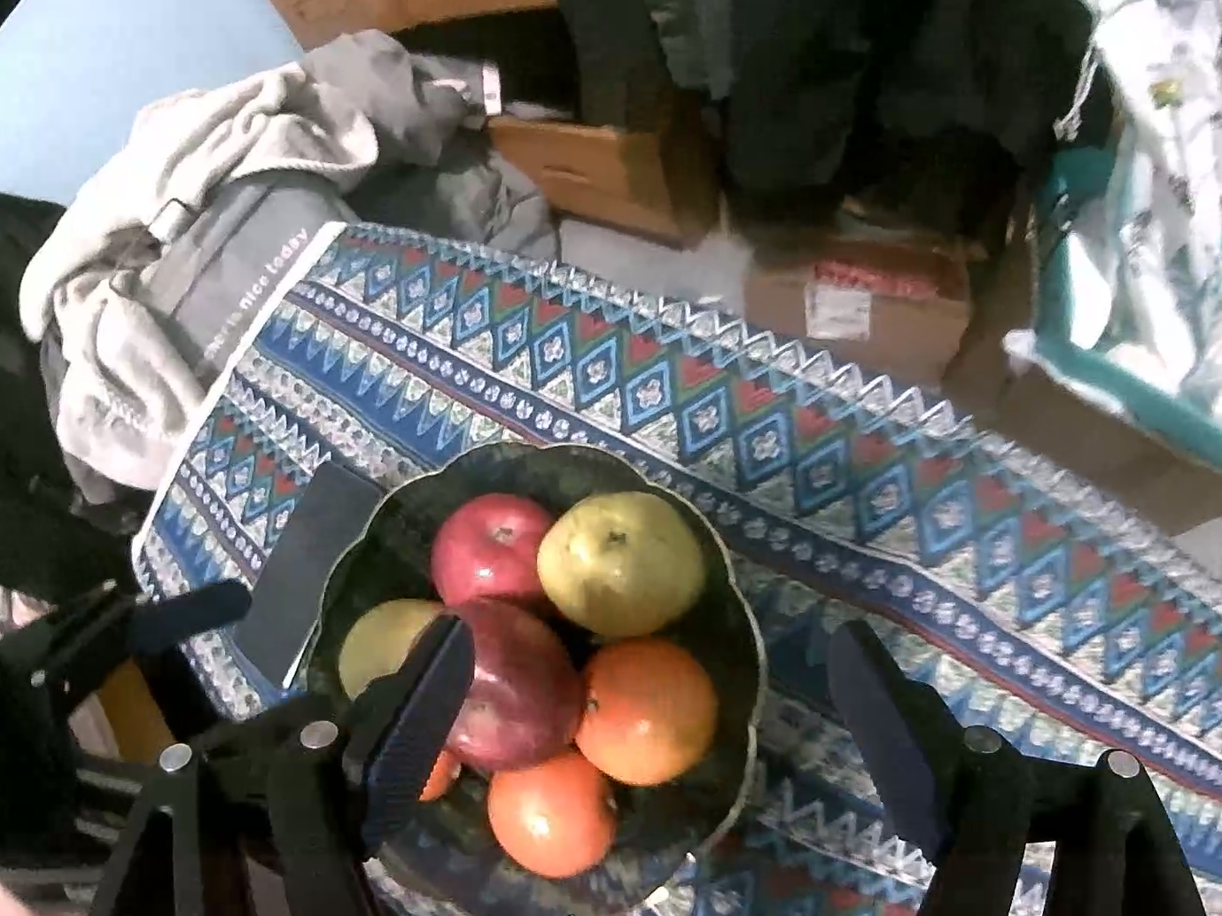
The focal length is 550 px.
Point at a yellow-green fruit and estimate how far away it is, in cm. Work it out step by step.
Pixel: (619, 561)
Endpoints: (556, 605), (687, 523)
Span in the image = √((687 - 556)² + (605 - 523)²) = 155 px
Physical span ≈ 6.3 cm
Distance = focal length × physical span / span in the image = 550 × 6.3 / 155 = 22.4 cm
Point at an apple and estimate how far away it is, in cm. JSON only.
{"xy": [521, 713], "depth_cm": 18.4}
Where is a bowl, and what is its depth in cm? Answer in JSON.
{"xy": [447, 853], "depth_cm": 24.0}
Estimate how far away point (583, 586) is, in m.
0.210
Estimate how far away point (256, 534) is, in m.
0.349
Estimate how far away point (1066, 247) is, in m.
0.300
